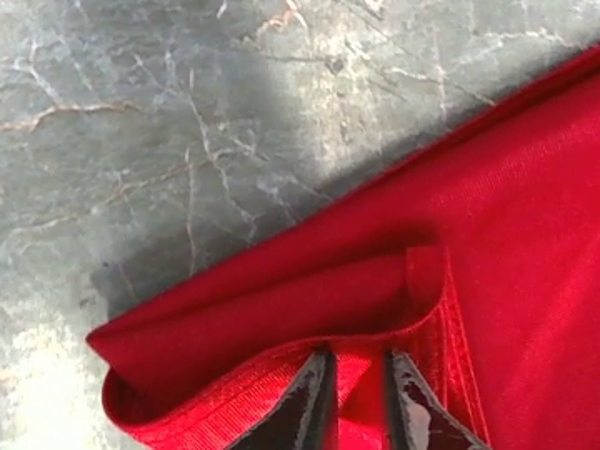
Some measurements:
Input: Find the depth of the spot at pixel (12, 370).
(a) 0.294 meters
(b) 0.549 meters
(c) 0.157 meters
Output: (c) 0.157 meters
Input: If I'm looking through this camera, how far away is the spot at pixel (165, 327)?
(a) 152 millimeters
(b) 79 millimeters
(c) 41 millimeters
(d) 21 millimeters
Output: (a) 152 millimeters
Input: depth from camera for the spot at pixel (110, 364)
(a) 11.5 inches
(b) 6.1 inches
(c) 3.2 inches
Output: (b) 6.1 inches
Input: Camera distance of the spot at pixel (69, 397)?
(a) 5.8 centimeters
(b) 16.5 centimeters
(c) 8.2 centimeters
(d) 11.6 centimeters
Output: (b) 16.5 centimeters
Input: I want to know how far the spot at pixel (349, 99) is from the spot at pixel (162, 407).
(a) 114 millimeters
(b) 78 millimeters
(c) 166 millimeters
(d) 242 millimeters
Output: (b) 78 millimeters
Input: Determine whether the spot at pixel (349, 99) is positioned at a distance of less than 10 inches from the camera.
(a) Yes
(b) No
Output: (a) Yes
